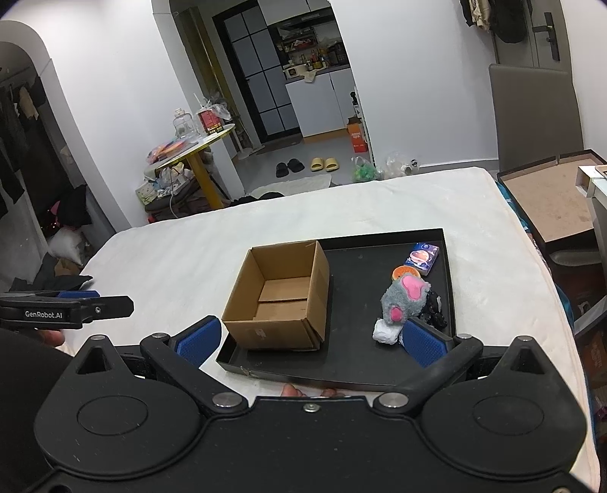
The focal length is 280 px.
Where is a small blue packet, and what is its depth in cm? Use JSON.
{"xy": [424, 254], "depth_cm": 48.6}
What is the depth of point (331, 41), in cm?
225.4
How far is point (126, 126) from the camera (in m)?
1.431
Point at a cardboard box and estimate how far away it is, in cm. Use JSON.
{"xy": [277, 303], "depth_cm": 52.5}
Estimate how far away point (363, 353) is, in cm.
40.2
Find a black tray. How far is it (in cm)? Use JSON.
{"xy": [351, 361], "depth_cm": 39.7}
